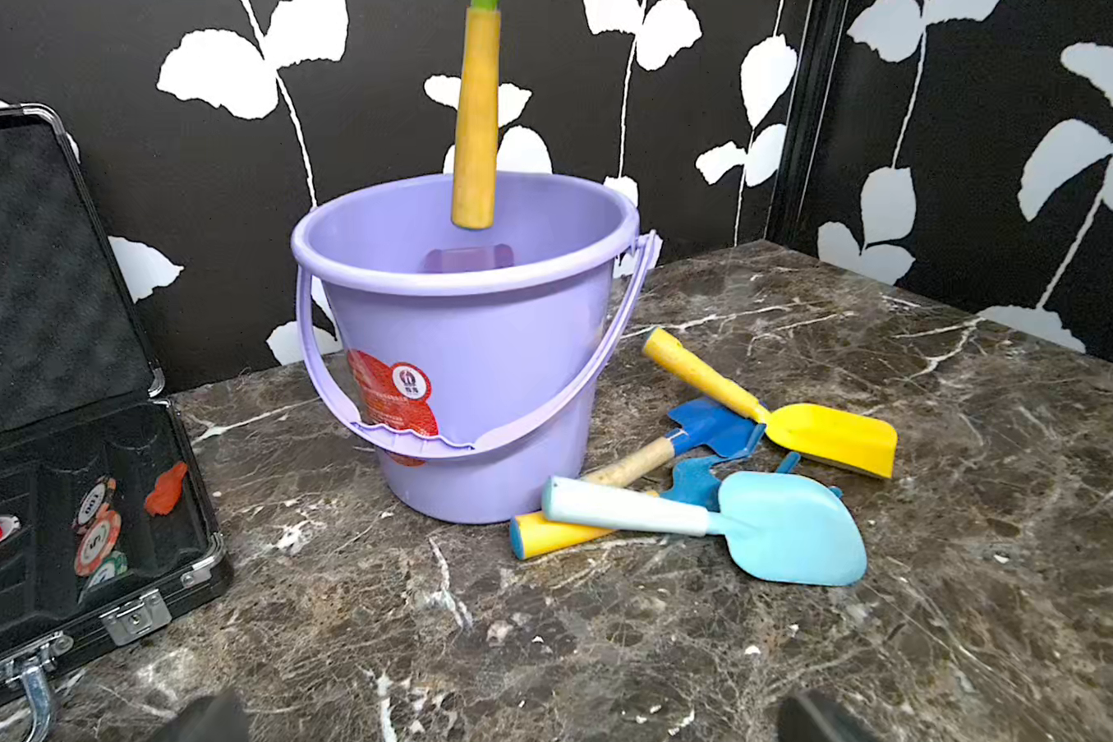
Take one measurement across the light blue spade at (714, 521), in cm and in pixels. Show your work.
True size ≈ 20.2 cm
Opposite edges: (543, 507), (859, 534)
Apparent size = √((859 - 543)² + (534 - 507)²) = 317 px
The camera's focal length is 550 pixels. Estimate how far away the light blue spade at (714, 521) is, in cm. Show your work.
Distance = focal length · true size / apparent size = 550 · 20.2 / 317 = 35.0 cm
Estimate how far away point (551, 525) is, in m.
0.345
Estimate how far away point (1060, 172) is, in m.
0.570
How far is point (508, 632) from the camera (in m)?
0.312
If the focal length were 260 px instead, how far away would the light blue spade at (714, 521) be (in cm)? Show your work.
Distance = focal length · true size / apparent size = 260 · 20.2 / 317 = 16.6 cm
